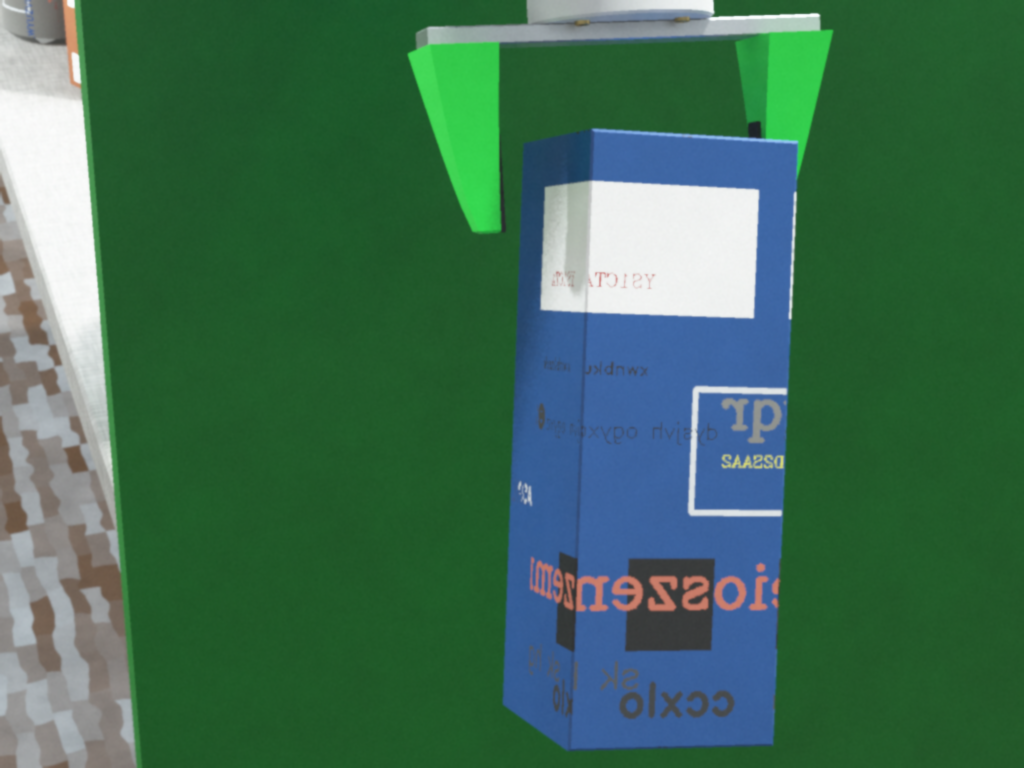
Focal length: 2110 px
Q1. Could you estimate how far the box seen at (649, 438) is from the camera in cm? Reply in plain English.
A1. The depth is 65.9 cm.

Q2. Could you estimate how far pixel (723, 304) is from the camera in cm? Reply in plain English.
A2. The depth is 66.4 cm.

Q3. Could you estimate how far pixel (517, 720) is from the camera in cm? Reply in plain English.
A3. The depth is 102.9 cm.

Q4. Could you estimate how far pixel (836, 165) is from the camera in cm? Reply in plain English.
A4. The depth is 94.0 cm.

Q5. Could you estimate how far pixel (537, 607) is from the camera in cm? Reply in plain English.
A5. The depth is 69.3 cm.

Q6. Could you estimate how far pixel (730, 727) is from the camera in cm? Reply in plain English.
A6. The depth is 67.2 cm.

